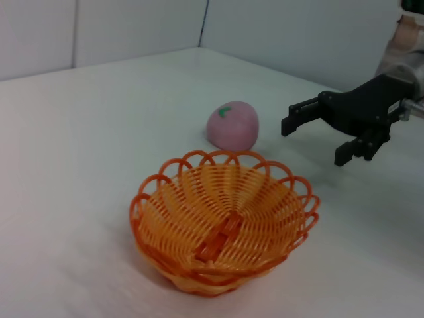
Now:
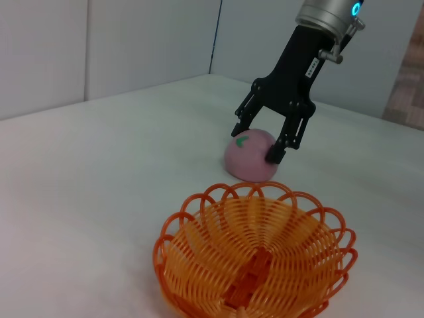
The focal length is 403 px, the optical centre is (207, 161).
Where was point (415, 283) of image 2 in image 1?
[375, 248]
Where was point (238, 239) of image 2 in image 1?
[212, 203]
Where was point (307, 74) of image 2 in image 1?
moved
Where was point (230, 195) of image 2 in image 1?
[208, 161]
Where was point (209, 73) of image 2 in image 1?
[199, 46]
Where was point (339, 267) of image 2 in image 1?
[302, 229]
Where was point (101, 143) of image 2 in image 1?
[87, 110]
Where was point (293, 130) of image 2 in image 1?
moved
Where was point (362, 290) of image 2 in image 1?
[324, 252]
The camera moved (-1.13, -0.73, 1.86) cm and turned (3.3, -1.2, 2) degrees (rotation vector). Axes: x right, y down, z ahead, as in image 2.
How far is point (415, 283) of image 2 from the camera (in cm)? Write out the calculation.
In image 1: (375, 248)
Lens distortion: small
With the camera's turn undone = (375, 248) rotated by (-3.3, 1.2, -2) degrees = (391, 267)
Shift in x = 391 - 415 = -24 px
Pixels from centre = 391 - 207 = 184 px
Depth = (focal length · move right - pixels from centre · move ahead) / shift = (403 · (-1.13) - 184 · 1.86) / (-24) = (-455.39 - 342.24) / (-24) = -797.63 / (-24) = 33.2 cm
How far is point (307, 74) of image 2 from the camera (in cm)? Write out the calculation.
In image 1: it moved, so can't triangulate
Depth by eye ≈ 41.9 cm
